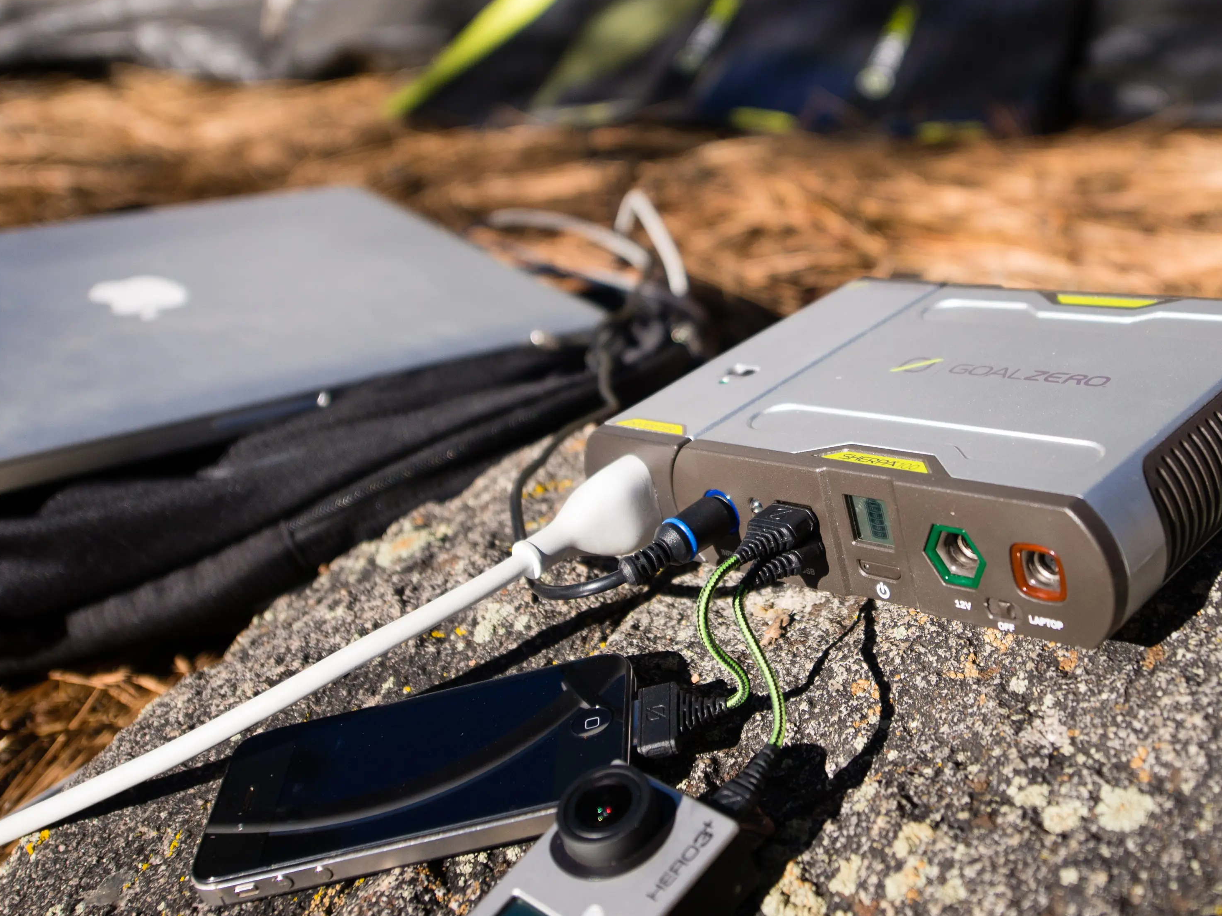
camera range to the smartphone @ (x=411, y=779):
13.1 inches
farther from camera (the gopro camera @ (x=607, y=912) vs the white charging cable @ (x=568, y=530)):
the white charging cable
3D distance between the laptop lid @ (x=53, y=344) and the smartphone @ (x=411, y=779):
8.5 inches
